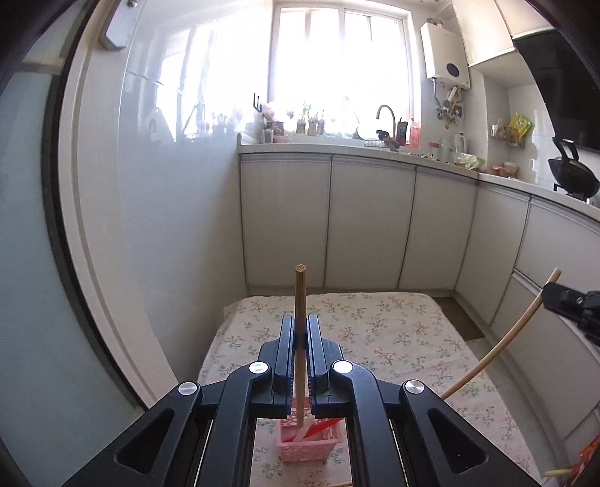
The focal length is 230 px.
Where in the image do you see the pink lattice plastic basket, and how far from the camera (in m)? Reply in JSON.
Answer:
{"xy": [311, 446], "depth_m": 0.206}

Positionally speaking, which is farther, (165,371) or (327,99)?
(327,99)

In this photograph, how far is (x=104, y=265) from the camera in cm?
15.2

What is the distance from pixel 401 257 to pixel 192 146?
1023mm

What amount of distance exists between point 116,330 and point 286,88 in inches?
69.02

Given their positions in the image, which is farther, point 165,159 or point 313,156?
point 313,156

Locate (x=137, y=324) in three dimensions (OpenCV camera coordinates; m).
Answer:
(-0.180, 0.068, 0.201)

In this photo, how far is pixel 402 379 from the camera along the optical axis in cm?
39.5

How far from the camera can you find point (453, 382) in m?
0.362

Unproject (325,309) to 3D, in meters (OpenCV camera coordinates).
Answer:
(0.065, 0.127, 0.616)

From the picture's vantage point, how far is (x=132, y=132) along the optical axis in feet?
0.903

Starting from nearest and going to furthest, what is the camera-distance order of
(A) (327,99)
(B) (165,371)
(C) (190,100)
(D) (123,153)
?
(B) (165,371)
(D) (123,153)
(C) (190,100)
(A) (327,99)

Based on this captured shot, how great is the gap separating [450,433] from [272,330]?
20.54 inches

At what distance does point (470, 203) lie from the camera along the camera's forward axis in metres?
0.953

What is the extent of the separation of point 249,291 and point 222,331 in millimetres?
611

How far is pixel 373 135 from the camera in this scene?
1.209m

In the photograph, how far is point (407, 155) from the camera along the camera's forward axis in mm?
878

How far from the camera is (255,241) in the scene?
3.559 ft

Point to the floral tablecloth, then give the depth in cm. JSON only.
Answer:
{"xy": [394, 337], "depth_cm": 51.4}
